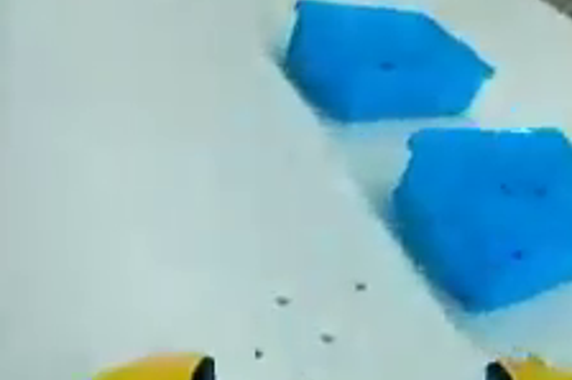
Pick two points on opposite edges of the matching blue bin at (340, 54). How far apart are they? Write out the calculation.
Physical span ≈ 19.1 cm
Edge pixels: (286, 56), (487, 77)
Span in the image = sqrt((487 - 286)^2 + (77 - 56)^2) = 202 px
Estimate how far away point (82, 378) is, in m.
0.204
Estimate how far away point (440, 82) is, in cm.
49.0
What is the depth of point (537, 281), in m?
0.336
